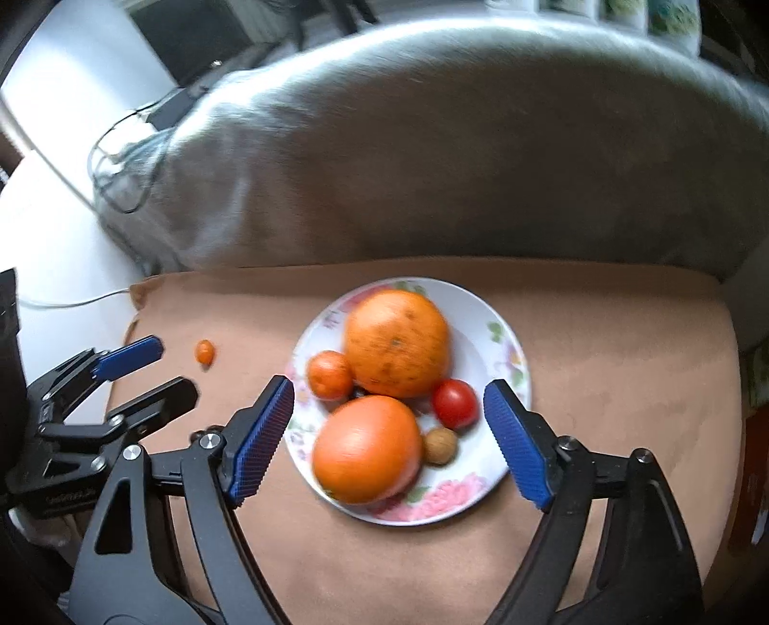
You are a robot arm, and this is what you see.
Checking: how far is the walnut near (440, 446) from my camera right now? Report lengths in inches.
around 6.6 inches

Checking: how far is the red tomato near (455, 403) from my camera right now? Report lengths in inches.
around 6.8 inches

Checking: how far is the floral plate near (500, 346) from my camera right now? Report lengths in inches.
around 7.3 inches

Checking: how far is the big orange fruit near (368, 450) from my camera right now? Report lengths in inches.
around 5.7 inches

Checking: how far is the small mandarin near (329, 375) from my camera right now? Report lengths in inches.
around 7.8 inches

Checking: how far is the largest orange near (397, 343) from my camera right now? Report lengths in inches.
around 6.8 inches

